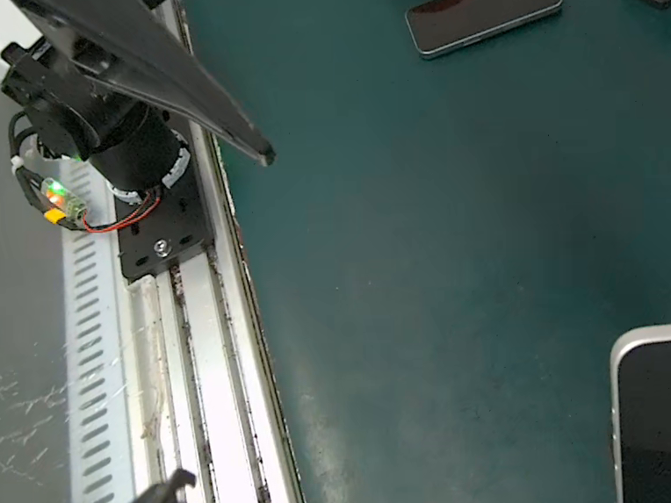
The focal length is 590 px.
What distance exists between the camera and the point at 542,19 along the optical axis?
0.519 m

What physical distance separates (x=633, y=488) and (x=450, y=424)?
162 millimetres

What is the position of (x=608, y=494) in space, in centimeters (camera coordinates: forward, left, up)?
(32.6, -15.5, -12.9)

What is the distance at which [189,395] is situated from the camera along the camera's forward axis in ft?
1.490

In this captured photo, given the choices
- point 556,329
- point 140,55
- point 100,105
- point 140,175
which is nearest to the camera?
point 140,55

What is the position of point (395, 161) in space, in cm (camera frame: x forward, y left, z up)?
(49.5, -5.4, 7.2)

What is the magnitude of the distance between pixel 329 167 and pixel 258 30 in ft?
0.696

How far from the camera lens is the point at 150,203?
53.8cm

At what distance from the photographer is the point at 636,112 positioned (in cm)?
43.4

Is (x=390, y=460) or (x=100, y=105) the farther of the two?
(x=100, y=105)

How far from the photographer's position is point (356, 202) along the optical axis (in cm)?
48.7

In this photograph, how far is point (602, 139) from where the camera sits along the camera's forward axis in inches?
17.12

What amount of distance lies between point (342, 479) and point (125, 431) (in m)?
0.157

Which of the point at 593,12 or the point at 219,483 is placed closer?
the point at 219,483

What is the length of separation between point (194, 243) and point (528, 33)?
1.109ft

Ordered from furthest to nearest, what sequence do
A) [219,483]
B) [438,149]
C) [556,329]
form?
[438,149]
[219,483]
[556,329]

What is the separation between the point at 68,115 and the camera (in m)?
0.449

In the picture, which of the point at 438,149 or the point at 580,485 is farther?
the point at 438,149

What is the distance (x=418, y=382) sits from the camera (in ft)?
1.303

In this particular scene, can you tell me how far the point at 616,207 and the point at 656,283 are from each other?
2.48 inches

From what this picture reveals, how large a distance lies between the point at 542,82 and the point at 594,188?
0.116m

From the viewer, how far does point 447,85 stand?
51.7cm

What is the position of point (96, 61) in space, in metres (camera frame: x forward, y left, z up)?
(0.206, 0.073, 0.058)
